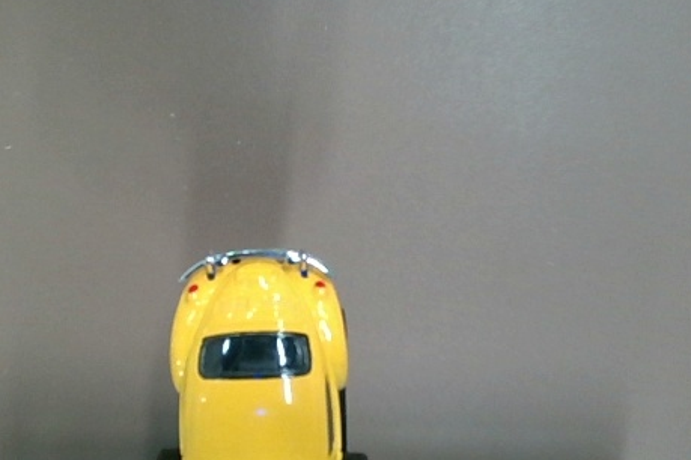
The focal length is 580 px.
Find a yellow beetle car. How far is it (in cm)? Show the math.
Position in the image: (259, 338)
Edges: (181, 441), (342, 441)
Size in pixels = 342 - 181 = 161 px
Physical size ≈ 3.9 cm
Distance from the camera = focal length * physical size / size in pixels = 580 * 3.9 / 161 = 14.0 cm
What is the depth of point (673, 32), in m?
0.284
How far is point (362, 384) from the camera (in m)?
0.302
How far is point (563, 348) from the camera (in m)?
0.297
